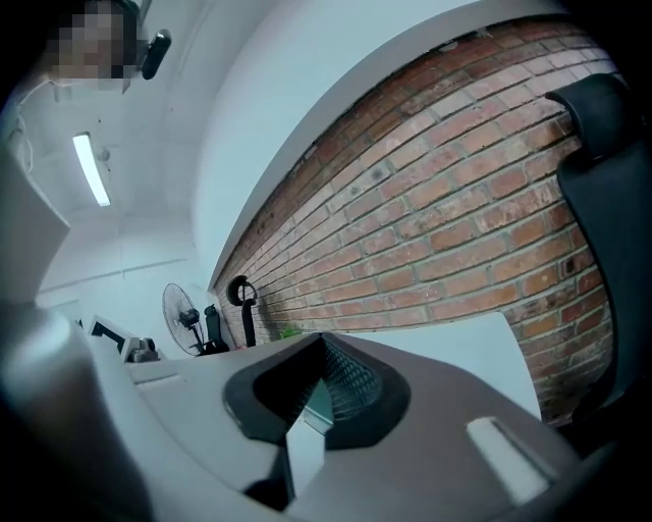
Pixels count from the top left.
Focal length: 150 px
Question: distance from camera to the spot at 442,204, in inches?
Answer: Somewhere near 12.0 in.

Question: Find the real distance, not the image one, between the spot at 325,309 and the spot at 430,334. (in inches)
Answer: ~15.5 in

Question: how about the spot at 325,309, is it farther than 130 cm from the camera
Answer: no

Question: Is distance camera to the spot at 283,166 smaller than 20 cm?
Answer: no

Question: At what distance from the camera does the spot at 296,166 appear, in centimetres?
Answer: Roughly 58.2 cm from the viewpoint.

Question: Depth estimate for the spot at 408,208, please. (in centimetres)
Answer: 36.1 cm from the camera.

